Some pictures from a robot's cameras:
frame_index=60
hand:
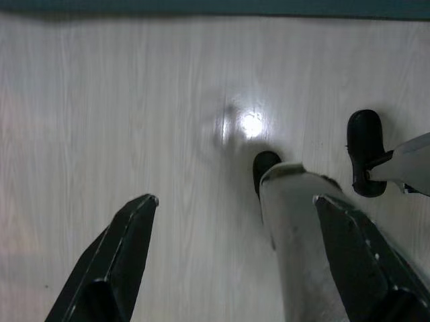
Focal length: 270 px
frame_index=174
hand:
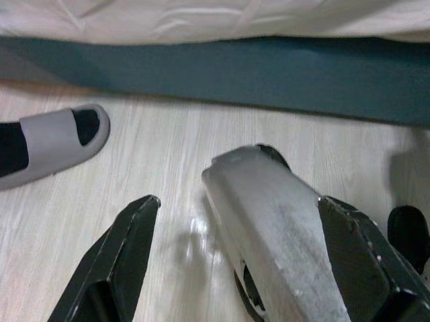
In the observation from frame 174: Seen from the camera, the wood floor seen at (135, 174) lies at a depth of 0.52 m.
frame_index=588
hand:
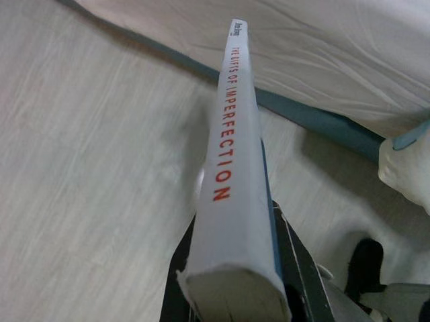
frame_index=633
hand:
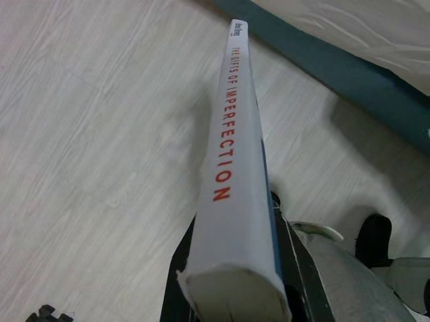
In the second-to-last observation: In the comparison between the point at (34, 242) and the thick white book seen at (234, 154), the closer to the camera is the thick white book seen at (234, 154).
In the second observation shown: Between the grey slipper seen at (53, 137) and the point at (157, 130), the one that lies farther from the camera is the point at (157, 130).
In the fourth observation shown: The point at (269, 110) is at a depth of 0.64 m.
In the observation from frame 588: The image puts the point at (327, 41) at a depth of 0.32 m.
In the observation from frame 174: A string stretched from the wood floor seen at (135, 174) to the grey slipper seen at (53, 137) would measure 0.15 m.
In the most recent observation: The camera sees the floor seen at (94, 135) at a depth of 0.64 m.
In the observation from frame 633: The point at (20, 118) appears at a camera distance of 0.64 m.
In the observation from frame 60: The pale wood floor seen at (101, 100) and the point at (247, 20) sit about 0.36 m from each other.
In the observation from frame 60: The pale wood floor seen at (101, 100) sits 0.61 m from the camera.
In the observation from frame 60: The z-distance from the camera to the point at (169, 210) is 0.64 m.
